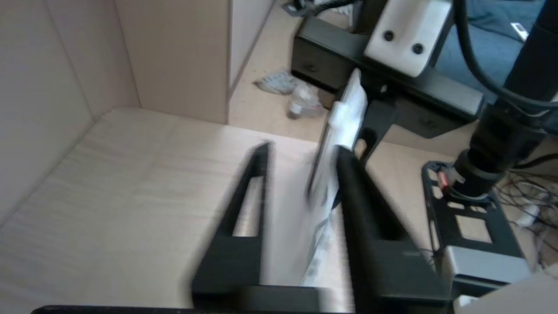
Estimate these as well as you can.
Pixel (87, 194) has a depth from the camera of 30.1 cm.
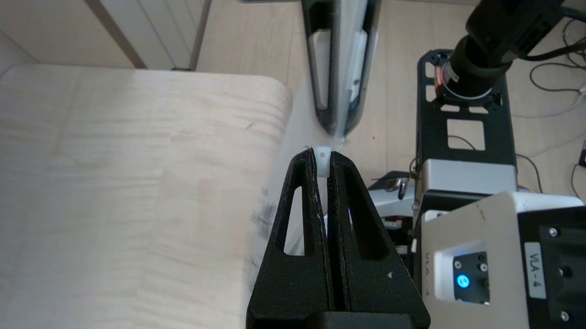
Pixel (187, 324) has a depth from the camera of 29.7 cm.
